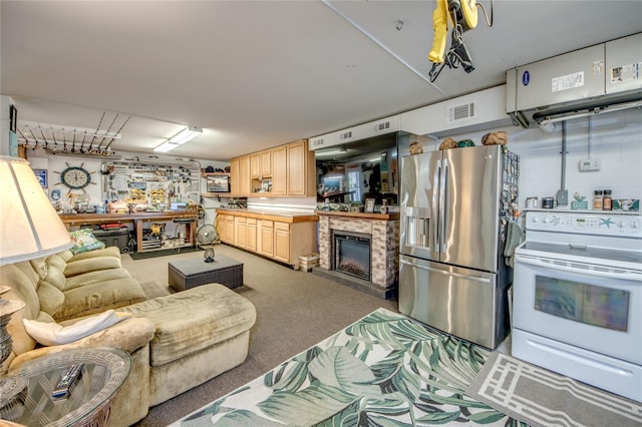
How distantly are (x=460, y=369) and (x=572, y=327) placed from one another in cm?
86

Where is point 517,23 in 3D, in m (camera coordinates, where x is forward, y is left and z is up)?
(1.72, -1.30, 1.26)

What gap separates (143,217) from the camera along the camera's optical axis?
602cm

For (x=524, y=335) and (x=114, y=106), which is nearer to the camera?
(x=524, y=335)

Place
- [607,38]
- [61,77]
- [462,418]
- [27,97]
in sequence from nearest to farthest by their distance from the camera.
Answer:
[462,418] < [607,38] < [61,77] < [27,97]

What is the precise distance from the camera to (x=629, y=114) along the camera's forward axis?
7.22 ft

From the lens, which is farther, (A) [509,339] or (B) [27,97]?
(B) [27,97]

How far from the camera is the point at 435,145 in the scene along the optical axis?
355 cm

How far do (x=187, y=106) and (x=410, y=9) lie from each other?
280 centimetres

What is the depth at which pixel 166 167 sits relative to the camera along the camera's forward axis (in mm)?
7051

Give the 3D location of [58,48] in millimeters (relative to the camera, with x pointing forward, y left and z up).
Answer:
(1992, 2013, 1267)

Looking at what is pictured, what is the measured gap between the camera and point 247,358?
215 centimetres

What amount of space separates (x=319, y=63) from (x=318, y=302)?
2.63m

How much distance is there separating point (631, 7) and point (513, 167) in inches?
49.5

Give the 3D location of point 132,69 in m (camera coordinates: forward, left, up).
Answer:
(2.33, 1.69, 1.29)

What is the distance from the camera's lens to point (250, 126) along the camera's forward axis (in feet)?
13.6

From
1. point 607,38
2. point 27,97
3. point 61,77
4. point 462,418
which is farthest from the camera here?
point 27,97

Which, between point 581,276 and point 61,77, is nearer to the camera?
point 581,276

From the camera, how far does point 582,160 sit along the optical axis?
95.0 inches

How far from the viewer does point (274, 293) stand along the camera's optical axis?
359cm

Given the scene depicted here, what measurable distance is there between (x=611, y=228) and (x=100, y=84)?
491 cm

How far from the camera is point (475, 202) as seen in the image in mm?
2352

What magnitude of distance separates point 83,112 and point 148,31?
2608mm
